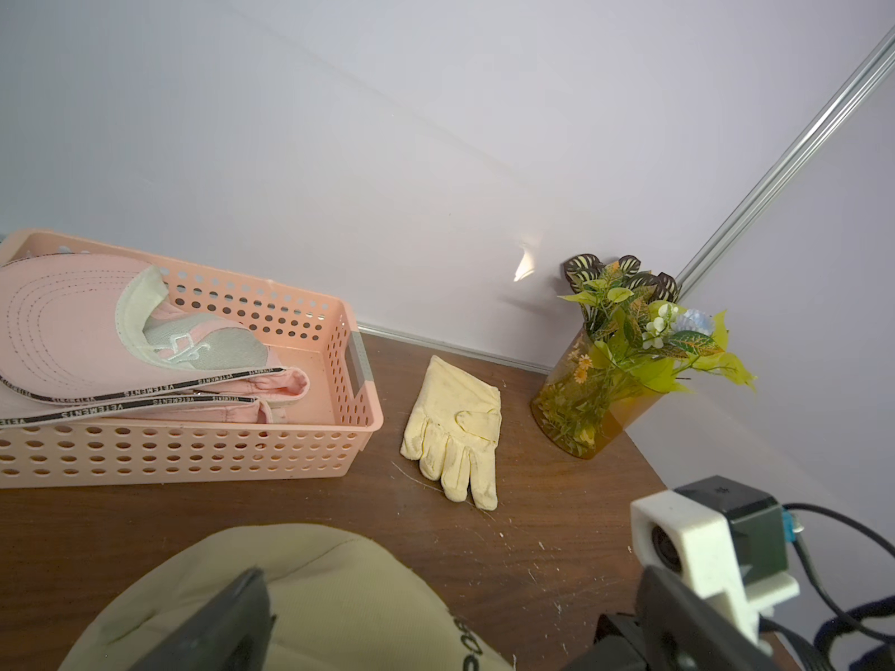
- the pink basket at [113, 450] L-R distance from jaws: left: 23.4cm
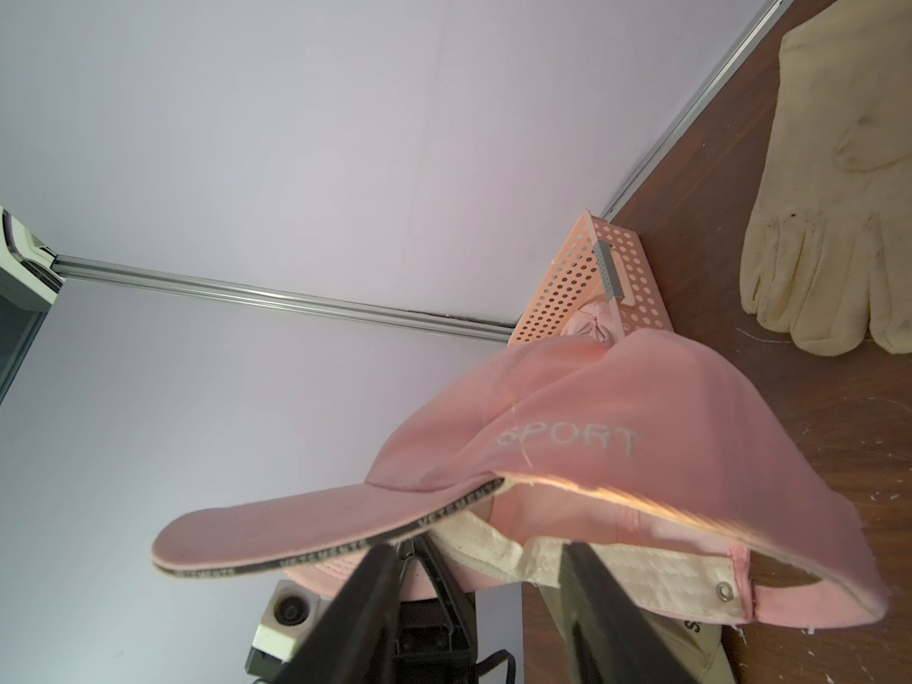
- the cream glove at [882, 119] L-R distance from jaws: right: 27.0cm
